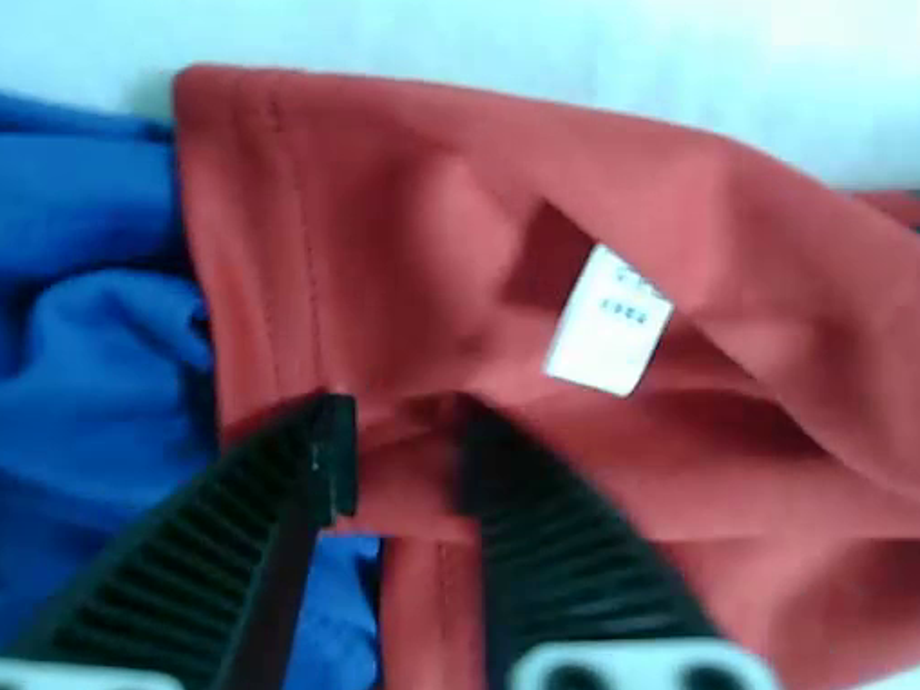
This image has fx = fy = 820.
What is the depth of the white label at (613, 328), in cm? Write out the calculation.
Physical size ≈ 1.6 cm
Edge pixels: (566, 305), (654, 348)
Size in pixels = √((654 - 566)² + (348 - 305)²) = 98 px
Depth = focal length × physical size / size in pixels = 820 × 1.6 / 98 = 13.4 cm
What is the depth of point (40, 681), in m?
0.07
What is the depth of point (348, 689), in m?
0.14
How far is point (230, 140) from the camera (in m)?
0.11
